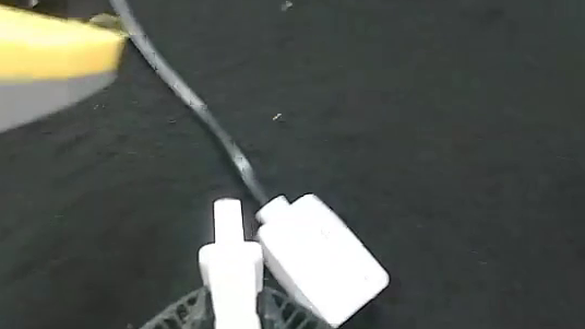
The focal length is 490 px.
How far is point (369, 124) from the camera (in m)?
0.233
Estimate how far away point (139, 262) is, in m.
0.202
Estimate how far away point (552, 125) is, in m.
0.242
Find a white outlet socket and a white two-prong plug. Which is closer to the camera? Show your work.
White outlet socket: at (323, 259), depth ≈ 18.8 cm
White two-prong plug: at (231, 271), depth ≈ 12.1 cm
Comparison: 12.1 < 18.8
Closer to the camera: white two-prong plug
